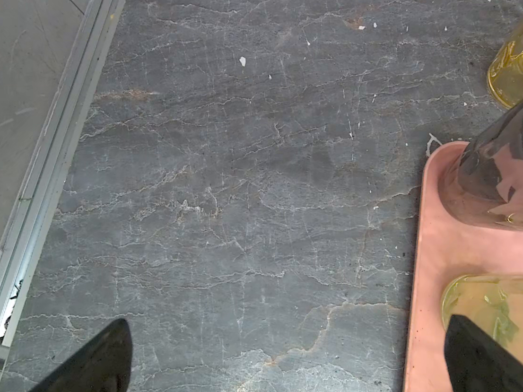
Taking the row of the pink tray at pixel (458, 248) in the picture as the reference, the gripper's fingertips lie below it.
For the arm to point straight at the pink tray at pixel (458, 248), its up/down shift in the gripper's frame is 0.103 m down.
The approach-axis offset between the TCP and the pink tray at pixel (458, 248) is 0.153 m.
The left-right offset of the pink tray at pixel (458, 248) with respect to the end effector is 0.151 m to the right.
